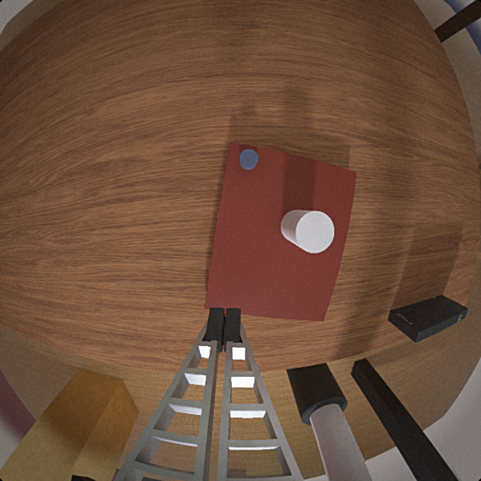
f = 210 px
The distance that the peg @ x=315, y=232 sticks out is 5.5 centimetres.
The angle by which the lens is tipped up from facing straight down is 9°.
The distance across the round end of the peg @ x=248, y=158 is 1.8 centimetres.
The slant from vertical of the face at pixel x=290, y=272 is 90°.
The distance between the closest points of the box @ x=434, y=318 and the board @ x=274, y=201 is 12.9 centimetres.
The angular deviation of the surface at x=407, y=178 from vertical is 90°.
